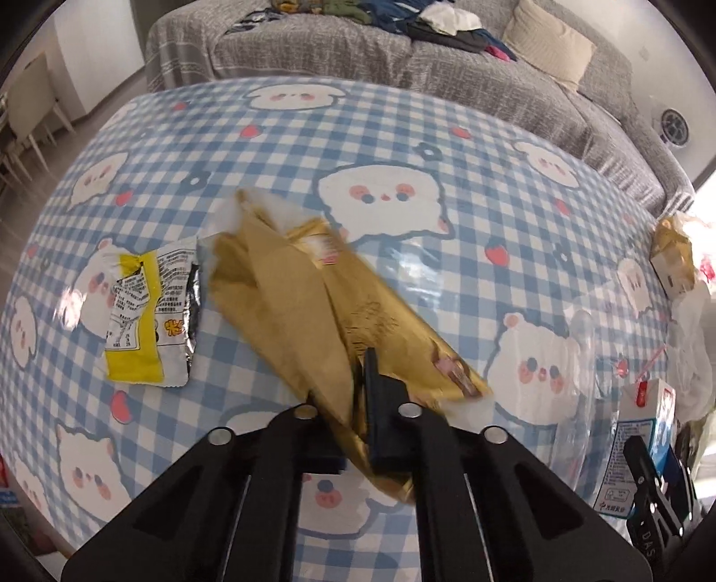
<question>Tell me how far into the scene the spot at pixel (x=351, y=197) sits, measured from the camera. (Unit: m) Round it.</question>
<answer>0.20 meters</answer>
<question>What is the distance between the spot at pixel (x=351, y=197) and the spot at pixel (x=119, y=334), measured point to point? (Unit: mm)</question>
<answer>189 millimeters</answer>
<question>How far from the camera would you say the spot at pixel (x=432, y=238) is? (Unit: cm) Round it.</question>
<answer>19 centimeters</answer>
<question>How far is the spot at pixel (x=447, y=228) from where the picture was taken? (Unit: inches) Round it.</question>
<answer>8 inches</answer>
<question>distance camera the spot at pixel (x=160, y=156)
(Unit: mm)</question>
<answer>207 millimeters</answer>
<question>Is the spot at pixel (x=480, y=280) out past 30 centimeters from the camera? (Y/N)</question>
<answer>N</answer>
